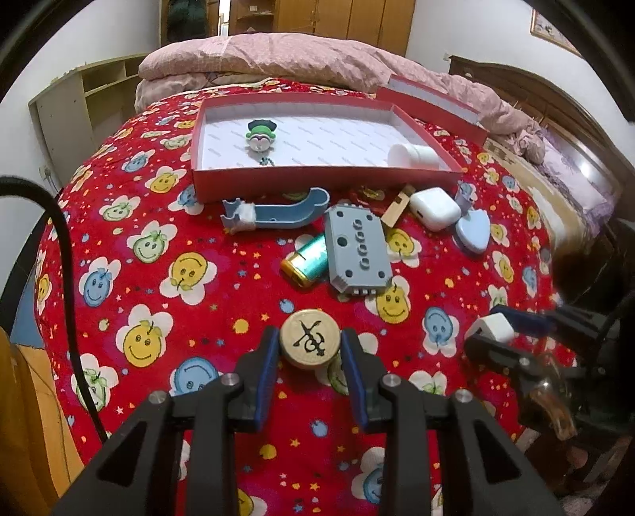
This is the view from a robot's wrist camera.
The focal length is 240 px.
Prompt: Quick one: depth of the spot at (455, 233), in cm? Just the number.
Response: 20.7

Prompt: Tell me which of the spot at (226, 401) and the spot at (299, 331) is more distant from the lens.
Response: spot at (299, 331)

Prompt: Looking at this photo, what's the depth of the spot at (197, 202), in cm? Just the number.
Response: 17.7

Prompt: How far apart, point to point, are the spot at (197, 202) and the spot at (412, 301), in cm? Just the number.
Response: 18.0

Prompt: distance camera the spot at (121, 404)
Measure in cm. Just the number.
Response: 9.3

Prompt: the camera and the spot at (412, 301) less than 20cm apart? (Y/N)
Response: Y.

